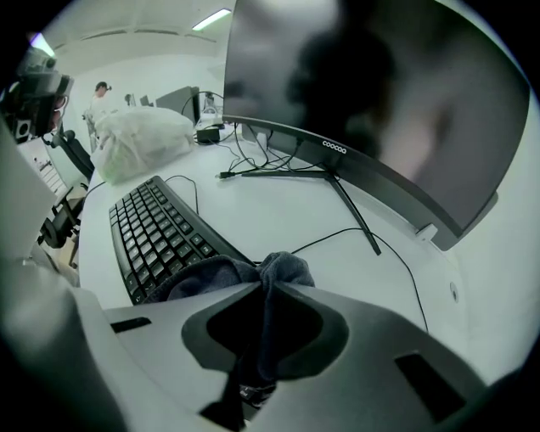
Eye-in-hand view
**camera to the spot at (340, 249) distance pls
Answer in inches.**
The spot at (340, 249) sits about 7.4 in away.

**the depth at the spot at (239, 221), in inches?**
8.0 in.

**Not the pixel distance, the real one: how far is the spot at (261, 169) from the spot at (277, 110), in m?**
~0.143 m

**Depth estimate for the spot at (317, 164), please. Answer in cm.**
It's about 33.5 cm away.

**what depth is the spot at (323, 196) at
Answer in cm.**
27.4 cm, roughly.

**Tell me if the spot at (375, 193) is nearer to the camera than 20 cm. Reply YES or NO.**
NO

